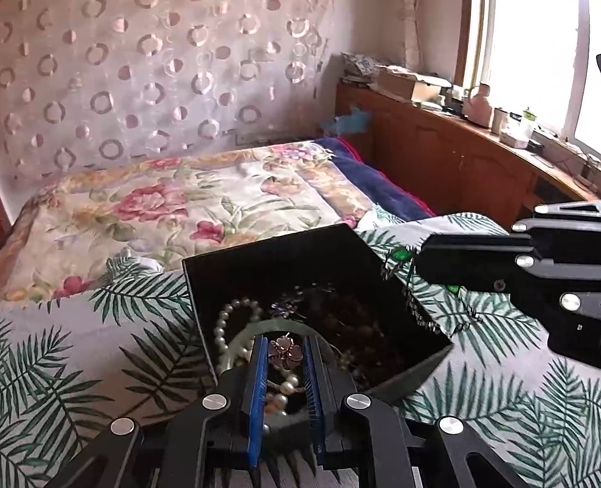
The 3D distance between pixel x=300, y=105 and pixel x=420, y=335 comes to 203 centimeters.
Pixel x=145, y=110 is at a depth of 153 centimeters.
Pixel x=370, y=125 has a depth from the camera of 175 centimeters.
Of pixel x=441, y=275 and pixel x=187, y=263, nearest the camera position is pixel x=441, y=275.
